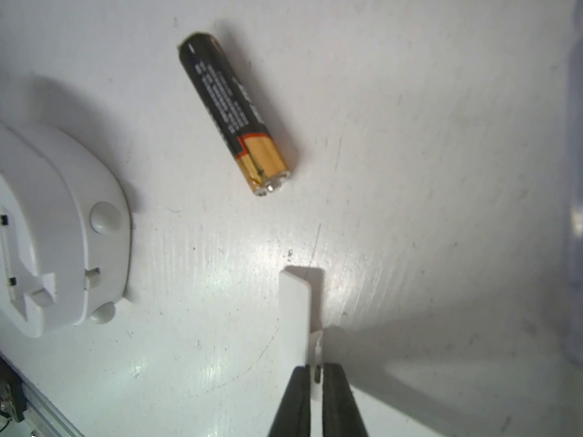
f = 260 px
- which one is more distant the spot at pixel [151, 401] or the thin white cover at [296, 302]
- Between the spot at pixel [151, 401] and the thin white cover at [296, 302], the more distant from the lens is the spot at pixel [151, 401].
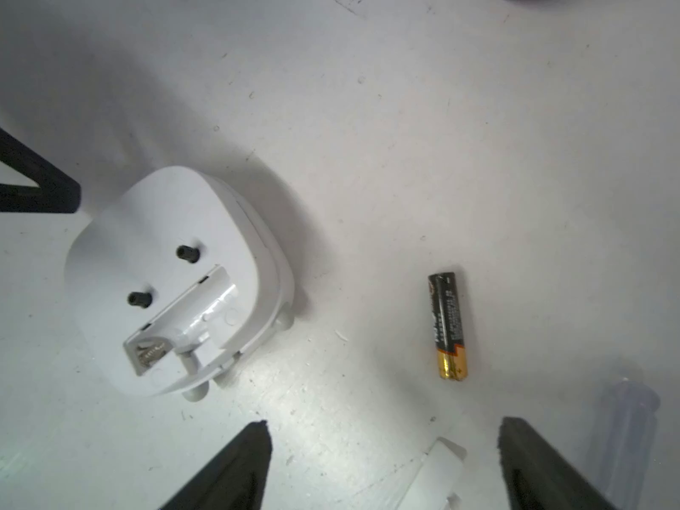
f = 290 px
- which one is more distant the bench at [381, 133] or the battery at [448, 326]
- Between the bench at [381, 133] and the battery at [448, 326], the more distant from the lens is the bench.
